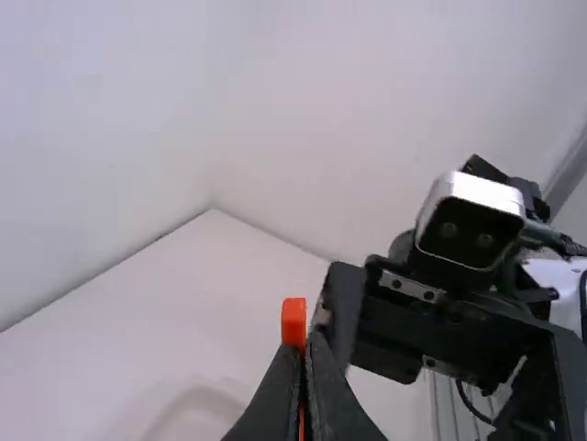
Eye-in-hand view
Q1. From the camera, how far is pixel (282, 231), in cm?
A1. 104 centimeters.

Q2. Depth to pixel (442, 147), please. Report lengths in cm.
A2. 84 centimeters.

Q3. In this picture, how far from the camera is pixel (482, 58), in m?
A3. 0.76 meters.

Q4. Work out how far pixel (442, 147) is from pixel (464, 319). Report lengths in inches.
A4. 29 inches.

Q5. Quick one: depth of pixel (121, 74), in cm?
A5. 56 centimeters.

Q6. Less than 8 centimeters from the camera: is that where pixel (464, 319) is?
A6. No.

